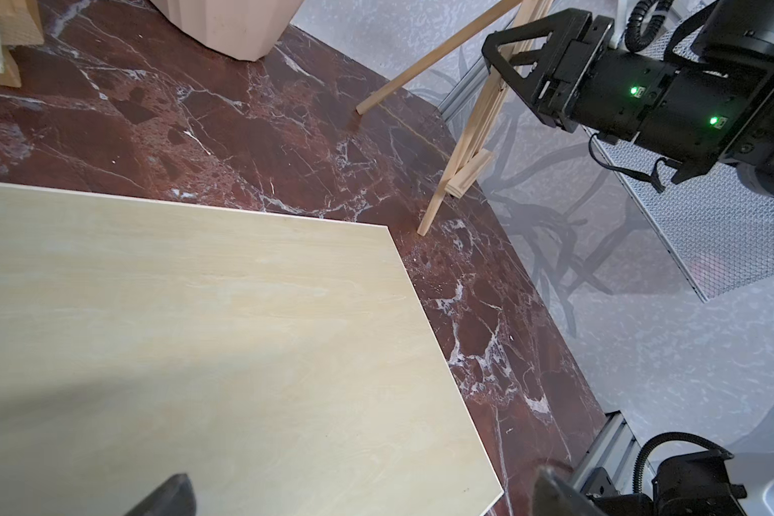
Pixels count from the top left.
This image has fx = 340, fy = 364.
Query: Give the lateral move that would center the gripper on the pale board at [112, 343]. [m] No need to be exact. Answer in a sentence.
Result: The sideways correction needed to align the end effector with the pale board at [112, 343] is 0.14 metres to the left.
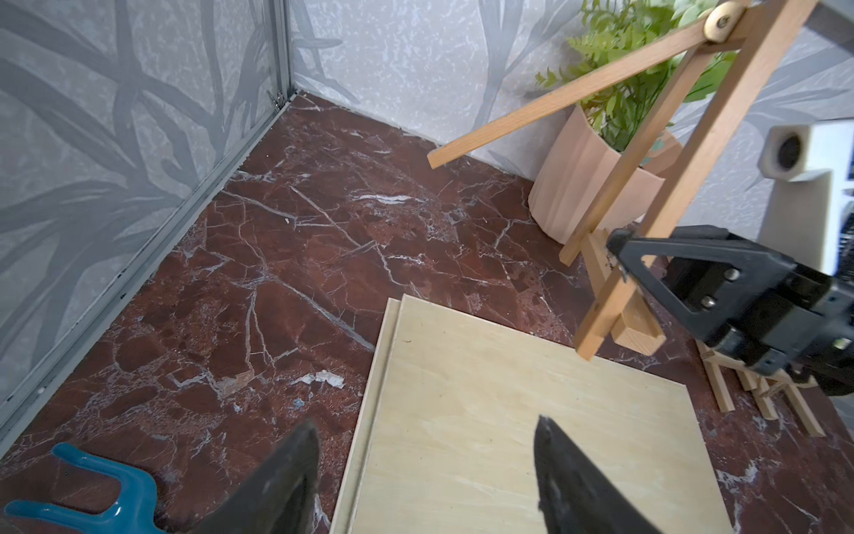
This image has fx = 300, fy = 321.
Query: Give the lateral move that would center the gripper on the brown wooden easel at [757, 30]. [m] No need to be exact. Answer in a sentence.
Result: The sideways correction needed to align the end effector with the brown wooden easel at [757, 30] is 0.19 metres to the right.
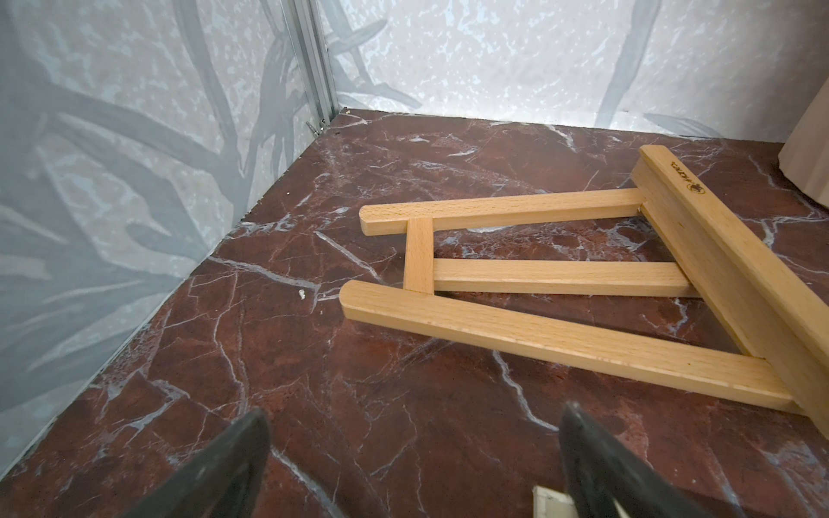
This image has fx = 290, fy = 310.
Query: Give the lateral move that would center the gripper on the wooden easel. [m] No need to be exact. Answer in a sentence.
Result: The sideways correction needed to align the end effector with the wooden easel is 0.18 metres to the right.
